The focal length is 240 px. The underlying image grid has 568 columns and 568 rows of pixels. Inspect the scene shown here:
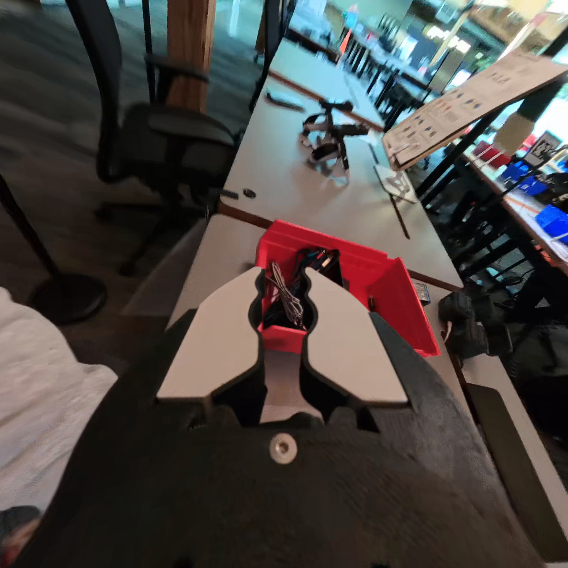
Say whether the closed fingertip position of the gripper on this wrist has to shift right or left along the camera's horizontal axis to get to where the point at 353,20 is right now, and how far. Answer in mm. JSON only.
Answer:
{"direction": "right", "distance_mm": 1325}

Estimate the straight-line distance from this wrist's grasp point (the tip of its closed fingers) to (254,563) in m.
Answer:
0.120

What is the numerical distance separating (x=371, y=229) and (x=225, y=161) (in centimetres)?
62.0

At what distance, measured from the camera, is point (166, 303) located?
0.884 metres

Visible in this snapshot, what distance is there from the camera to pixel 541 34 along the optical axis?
420.6 centimetres

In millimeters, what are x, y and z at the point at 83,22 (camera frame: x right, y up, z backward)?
(-429, 561, -511)

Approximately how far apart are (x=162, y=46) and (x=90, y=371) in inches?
168.44

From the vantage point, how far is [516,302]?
1.901 meters

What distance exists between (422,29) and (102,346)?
691.8cm

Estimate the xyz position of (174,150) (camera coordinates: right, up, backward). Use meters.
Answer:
(-0.340, 0.414, -0.740)

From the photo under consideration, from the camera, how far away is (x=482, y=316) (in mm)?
559

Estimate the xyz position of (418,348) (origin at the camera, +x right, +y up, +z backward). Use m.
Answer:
(0.228, -0.110, -0.405)

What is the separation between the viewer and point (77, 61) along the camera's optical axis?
203.4cm

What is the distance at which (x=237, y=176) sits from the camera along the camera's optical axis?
624 mm

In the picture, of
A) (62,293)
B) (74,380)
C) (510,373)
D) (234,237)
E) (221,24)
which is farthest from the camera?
(221,24)

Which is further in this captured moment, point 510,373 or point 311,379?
point 510,373

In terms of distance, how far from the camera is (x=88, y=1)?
0.558m

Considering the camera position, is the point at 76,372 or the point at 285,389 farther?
the point at 285,389

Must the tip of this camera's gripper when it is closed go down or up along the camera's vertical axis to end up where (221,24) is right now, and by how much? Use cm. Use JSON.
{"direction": "up", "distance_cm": 478.1}

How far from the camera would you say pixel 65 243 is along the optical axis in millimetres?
1099

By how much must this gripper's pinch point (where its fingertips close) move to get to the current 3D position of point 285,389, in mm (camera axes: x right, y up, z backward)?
(2, -167, -216)

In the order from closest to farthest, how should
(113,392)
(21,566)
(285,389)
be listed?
(21,566)
(113,392)
(285,389)

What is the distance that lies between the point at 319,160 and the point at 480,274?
251.4 cm

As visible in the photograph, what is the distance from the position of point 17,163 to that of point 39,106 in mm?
638

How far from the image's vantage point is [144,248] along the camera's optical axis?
1.125 m

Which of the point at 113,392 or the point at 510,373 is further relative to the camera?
the point at 510,373

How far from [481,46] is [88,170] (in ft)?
21.678
